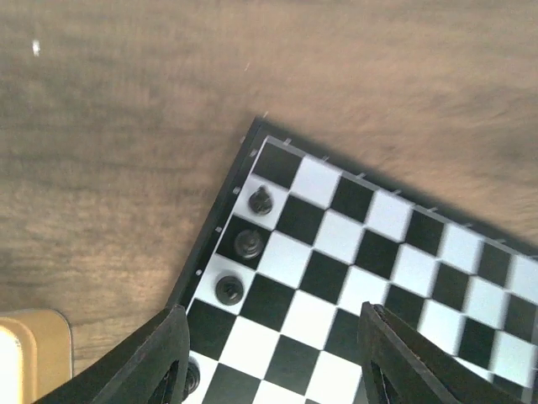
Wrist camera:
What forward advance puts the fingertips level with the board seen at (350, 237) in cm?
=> About 14.2 cm.
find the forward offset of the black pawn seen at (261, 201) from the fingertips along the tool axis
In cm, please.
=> About 14.4 cm.
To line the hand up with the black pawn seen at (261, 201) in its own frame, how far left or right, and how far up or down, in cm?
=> Left 0.9 cm and down 2.6 cm.
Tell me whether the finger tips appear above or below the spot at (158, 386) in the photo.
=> Above.
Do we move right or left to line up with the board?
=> Right.
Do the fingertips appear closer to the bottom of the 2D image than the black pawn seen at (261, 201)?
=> Yes.
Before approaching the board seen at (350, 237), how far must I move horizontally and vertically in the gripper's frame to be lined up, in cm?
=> Right 5.7 cm and down 5.5 cm.
